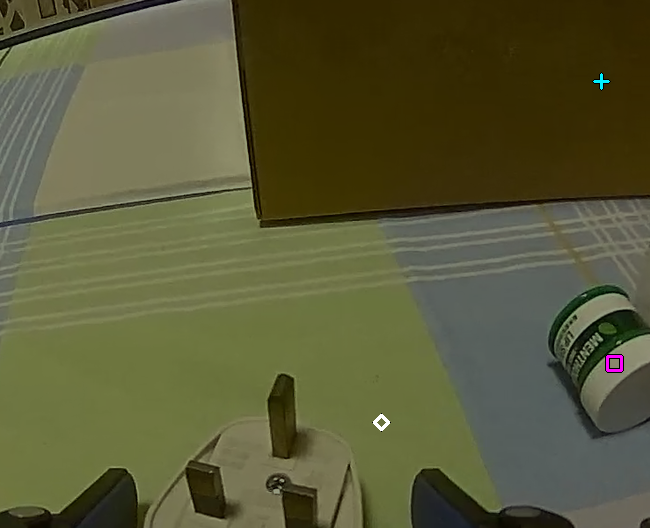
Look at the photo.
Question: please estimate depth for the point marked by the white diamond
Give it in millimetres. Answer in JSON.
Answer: {"result_mm": 183}

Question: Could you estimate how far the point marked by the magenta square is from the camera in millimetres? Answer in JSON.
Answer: {"result_mm": 166}

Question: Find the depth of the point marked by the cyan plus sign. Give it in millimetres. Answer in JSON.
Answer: {"result_mm": 227}

